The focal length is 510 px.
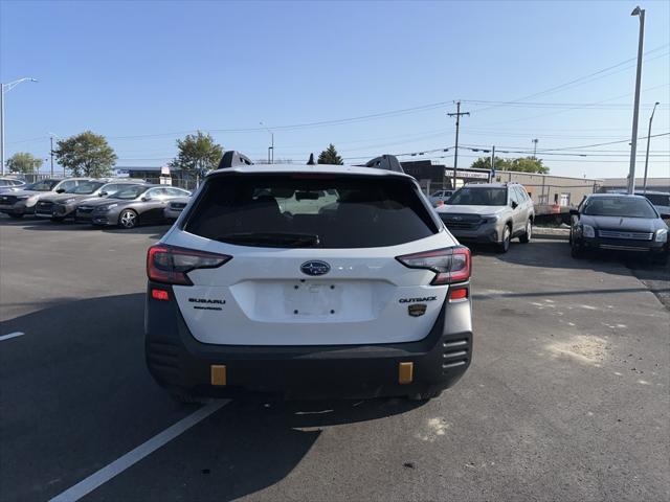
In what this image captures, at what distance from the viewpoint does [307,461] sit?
3176 mm

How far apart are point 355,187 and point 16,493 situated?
8.64 feet

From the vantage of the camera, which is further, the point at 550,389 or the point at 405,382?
the point at 550,389

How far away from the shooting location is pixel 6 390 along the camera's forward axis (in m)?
4.16

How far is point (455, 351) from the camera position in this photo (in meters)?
3.02

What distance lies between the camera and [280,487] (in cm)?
290

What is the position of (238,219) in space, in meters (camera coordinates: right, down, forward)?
(-0.58, -0.19, 3.07)

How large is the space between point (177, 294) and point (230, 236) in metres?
0.44

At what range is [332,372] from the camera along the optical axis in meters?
2.80

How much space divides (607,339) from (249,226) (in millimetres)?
4710

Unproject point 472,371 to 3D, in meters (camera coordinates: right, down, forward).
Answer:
(1.26, 1.11, 4.66)

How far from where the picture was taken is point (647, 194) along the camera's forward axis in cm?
2412

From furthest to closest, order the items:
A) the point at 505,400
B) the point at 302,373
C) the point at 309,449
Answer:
the point at 505,400
the point at 309,449
the point at 302,373

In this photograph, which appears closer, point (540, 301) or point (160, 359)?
point (160, 359)

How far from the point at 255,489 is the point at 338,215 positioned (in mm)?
1656

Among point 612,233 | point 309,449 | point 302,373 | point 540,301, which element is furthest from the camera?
point 612,233

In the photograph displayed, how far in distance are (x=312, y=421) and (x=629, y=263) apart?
10591 mm

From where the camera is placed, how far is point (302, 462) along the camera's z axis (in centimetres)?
317

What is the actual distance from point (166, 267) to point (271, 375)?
865mm

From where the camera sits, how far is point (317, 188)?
3346mm

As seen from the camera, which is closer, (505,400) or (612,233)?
(505,400)

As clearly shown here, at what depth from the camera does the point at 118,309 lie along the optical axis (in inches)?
268

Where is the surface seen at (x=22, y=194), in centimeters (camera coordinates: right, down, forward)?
(-1275, -233, 2072)
